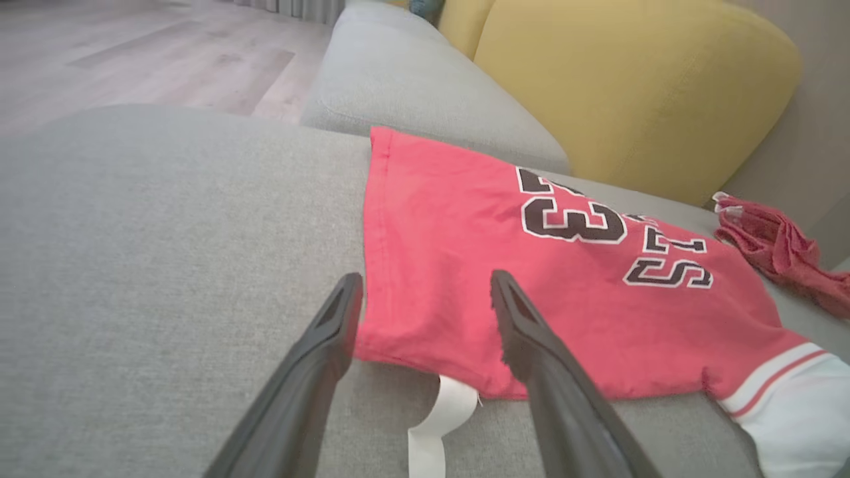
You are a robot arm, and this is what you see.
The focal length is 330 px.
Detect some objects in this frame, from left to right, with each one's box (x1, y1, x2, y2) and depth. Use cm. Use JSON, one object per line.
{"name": "gray sofa", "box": [0, 6, 758, 478], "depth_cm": 18.7}
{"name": "red sports jersey", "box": [355, 128, 850, 477], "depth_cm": 24.9}
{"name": "white ribbon strip", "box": [408, 375, 479, 478], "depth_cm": 15.3}
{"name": "yellow cushion", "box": [474, 0, 802, 205], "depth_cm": 57.5}

